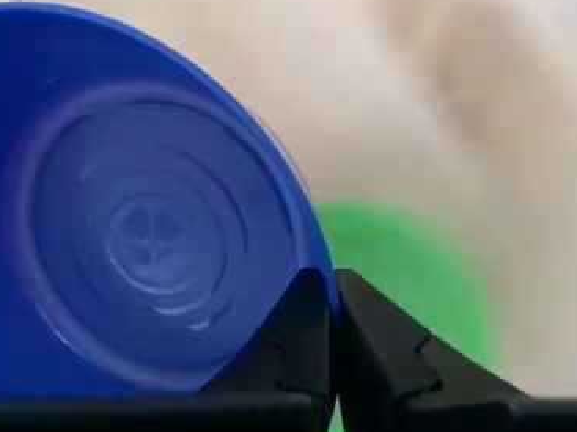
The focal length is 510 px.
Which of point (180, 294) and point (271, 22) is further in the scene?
point (271, 22)

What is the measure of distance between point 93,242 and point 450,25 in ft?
0.576

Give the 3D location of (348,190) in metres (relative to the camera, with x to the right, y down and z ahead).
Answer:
(0.029, -0.012, 0.248)

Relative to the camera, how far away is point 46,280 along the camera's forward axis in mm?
147

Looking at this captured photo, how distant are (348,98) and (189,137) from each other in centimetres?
13.3

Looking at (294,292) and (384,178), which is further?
(384,178)

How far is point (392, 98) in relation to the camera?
236 mm

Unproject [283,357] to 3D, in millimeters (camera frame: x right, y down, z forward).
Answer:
(-1, 19, 67)

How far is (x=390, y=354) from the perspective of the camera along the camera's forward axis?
0.069 m

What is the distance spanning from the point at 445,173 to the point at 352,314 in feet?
0.539

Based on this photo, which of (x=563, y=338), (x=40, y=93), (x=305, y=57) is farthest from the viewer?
(x=305, y=57)

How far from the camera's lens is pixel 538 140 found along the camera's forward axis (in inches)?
8.52

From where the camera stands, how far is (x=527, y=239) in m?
0.222

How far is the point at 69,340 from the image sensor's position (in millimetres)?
147

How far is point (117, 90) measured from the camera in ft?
0.408

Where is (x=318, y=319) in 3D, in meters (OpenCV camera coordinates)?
(0.005, 0.016, 0.080)

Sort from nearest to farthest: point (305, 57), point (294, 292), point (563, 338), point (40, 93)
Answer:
point (294, 292) → point (40, 93) → point (563, 338) → point (305, 57)

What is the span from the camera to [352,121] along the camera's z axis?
0.244 m

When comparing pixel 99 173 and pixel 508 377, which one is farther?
pixel 508 377

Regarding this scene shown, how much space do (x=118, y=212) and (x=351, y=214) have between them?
13.5 centimetres

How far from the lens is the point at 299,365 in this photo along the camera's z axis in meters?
0.065

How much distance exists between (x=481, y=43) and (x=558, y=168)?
0.063 meters

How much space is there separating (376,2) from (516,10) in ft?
0.198
